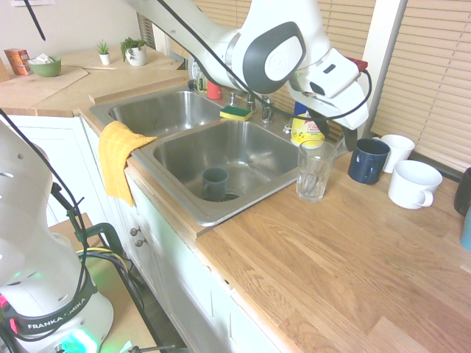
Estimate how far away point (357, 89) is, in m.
0.455
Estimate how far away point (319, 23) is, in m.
0.432
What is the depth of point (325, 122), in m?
0.638
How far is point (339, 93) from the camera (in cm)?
45.7
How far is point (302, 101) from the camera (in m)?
0.597
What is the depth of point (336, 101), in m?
0.457
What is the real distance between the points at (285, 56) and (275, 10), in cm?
6.1
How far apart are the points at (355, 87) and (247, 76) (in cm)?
17.9
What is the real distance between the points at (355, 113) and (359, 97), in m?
0.026
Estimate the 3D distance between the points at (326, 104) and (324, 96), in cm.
4.2
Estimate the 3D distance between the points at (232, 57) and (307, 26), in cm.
12.0
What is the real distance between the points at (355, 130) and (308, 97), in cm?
10.8
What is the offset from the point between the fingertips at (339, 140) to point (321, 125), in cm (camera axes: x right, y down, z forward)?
-3.4, -3.4, 1.3
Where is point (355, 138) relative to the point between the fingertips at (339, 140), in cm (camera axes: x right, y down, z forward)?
0.9, 0.5, -6.0
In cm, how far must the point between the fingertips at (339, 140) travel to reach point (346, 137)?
7.2
